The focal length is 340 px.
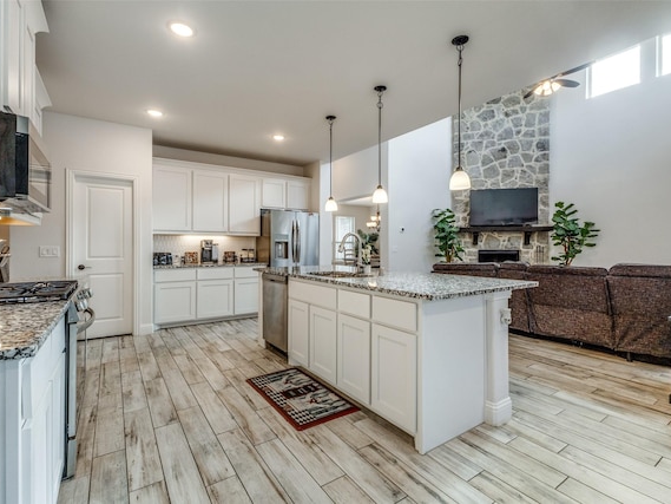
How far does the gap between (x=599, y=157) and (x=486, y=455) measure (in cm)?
688

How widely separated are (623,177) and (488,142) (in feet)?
8.68

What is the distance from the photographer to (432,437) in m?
1.94

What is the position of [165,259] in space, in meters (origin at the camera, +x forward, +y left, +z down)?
(4.86, 2.38, 0.10)

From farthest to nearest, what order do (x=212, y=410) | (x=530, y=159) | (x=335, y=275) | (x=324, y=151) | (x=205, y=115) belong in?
(x=530, y=159)
(x=324, y=151)
(x=205, y=115)
(x=335, y=275)
(x=212, y=410)

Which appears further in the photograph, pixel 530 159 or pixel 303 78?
pixel 530 159

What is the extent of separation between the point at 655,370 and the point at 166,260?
564 cm

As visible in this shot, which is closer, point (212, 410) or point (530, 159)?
point (212, 410)

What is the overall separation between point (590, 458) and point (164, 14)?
3656 millimetres

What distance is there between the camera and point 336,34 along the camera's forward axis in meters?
2.44

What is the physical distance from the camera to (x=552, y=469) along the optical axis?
1.76 metres

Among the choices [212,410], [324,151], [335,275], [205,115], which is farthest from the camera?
[324,151]

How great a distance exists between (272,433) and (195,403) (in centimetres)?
76

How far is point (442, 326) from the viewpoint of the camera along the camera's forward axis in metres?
1.97

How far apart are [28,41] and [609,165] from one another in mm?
8155

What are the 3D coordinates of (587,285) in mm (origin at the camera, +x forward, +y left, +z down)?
(3433, -2549, 334)

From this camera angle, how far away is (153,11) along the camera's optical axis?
2.21 m

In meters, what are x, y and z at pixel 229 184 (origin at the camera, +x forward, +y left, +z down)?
(5.31, 1.63, -1.03)

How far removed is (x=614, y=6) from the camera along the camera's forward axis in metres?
2.09

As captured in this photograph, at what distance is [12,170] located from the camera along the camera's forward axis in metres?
1.50

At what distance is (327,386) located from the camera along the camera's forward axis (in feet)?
9.24

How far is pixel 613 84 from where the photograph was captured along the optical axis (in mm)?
6446

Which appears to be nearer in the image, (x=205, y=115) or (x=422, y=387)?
(x=422, y=387)
